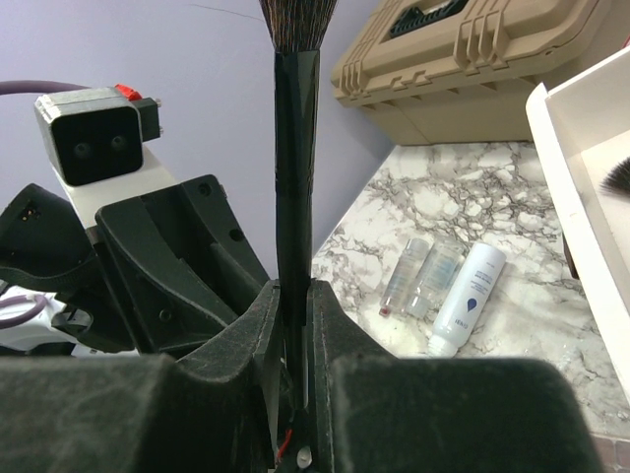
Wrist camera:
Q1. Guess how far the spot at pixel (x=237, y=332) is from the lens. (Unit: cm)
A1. 9.3 centimeters.

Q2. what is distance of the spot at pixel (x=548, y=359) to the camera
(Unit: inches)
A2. 15.7 inches.

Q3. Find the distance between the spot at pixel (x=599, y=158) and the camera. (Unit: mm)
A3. 298 millimeters.

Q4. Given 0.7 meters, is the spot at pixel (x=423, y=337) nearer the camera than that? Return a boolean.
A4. True

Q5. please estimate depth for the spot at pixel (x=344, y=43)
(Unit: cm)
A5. 78.3 centimeters.

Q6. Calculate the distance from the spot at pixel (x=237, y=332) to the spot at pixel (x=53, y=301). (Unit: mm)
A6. 337 millimeters.

